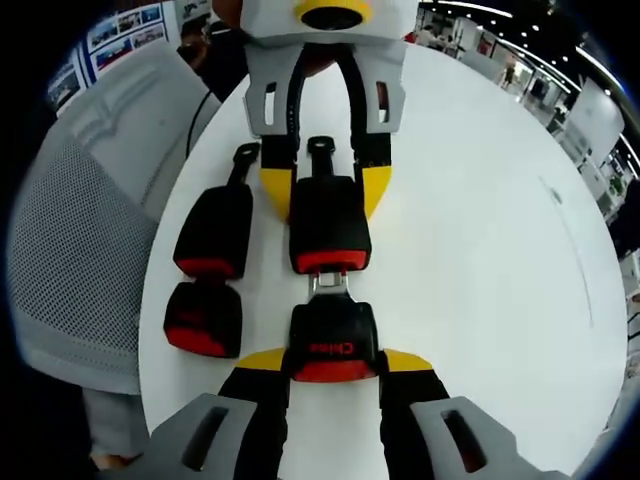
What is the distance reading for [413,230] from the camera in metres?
0.172

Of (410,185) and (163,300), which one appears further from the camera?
(410,185)

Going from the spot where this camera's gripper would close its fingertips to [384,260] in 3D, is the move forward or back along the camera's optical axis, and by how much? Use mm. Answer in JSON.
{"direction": "forward", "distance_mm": 34}

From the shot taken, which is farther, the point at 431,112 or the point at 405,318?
the point at 431,112

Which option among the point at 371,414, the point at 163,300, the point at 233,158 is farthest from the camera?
the point at 233,158

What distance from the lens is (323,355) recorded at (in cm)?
9.9

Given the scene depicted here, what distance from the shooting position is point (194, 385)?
112 millimetres

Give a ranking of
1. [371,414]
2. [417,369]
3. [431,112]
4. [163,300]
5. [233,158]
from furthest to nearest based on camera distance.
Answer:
[431,112]
[233,158]
[163,300]
[371,414]
[417,369]

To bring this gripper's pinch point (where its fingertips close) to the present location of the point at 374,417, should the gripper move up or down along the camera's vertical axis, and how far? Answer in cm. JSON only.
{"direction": "down", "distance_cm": 5.4}

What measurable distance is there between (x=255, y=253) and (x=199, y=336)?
0.256ft

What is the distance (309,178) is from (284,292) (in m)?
0.089

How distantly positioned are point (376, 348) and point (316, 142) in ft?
0.647

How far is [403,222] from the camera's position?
175mm

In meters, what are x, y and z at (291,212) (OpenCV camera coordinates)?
(-0.025, -0.026, 0.149)

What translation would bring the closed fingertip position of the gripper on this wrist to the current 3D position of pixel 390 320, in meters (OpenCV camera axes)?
(0.041, -0.011, 0.015)

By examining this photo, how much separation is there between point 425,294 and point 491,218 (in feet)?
0.437

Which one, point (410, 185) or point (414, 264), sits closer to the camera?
point (414, 264)

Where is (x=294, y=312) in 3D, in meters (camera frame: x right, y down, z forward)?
(-0.019, 0.037, 0.119)

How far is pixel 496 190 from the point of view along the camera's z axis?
205 millimetres

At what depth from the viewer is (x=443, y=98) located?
32.4 centimetres

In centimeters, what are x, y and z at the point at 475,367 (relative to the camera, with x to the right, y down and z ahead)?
(12.0, 9.6, 12.0)

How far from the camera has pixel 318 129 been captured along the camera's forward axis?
0.232 m

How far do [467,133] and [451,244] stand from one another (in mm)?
246

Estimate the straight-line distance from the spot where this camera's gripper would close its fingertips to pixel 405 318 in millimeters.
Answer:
56

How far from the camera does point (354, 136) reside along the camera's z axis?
0.127 m

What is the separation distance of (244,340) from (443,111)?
0.448 m

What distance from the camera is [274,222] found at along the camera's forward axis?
0.565 feet
